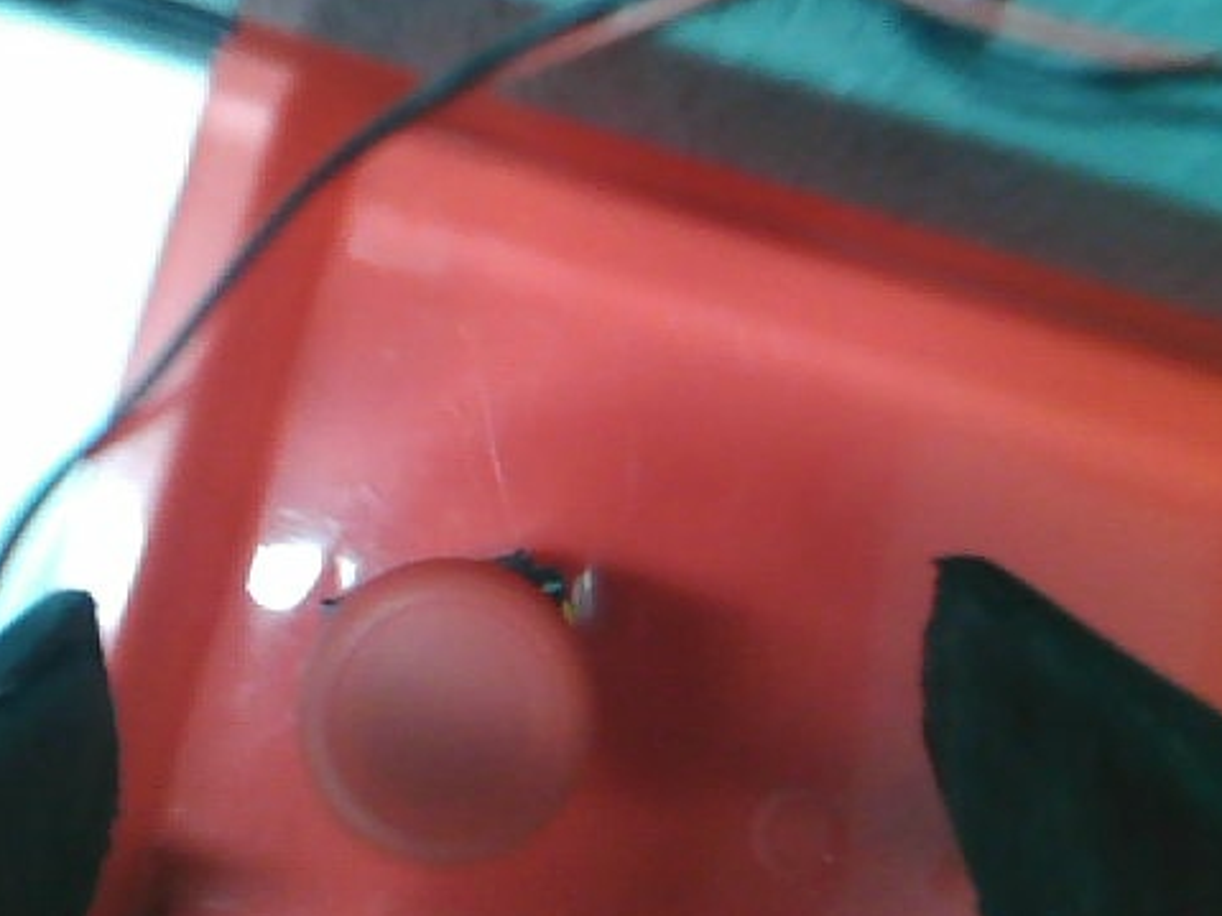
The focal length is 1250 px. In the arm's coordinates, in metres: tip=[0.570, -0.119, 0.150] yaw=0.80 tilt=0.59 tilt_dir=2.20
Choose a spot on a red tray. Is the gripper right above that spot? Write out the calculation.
Red tray: pixel (575, 345)
Going straight down, the gripper lands at: (499, 659)
Offset right in the picture ≈ 0.022 m
Offset up in the picture ≈ 0.056 m
Picture right, in the arm's axes = (cos(yaw), sin(yaw)) = (cos(0.80), sin(0.80)) = (0.697, 0.717)
Picture up, in the arm's axes = (-sin(yaw), cos(yaw)) = (-0.717, 0.697)
Move = offset right * picture right + offset up * picture up = 0.022 * (0.697, 0.717) + 0.056 * (-0.717, 0.697) = (-0.025, 0.055) m
New position = tip + move = (0.570, -0.119) + (-0.025, 0.055) = (0.545, -0.064) m
Distance to move = sqrt((-0.025)^2 + 0.055^2) = 0.060 m
Lined up (within 0.02 m)? 0.060 >= 0.02, so no
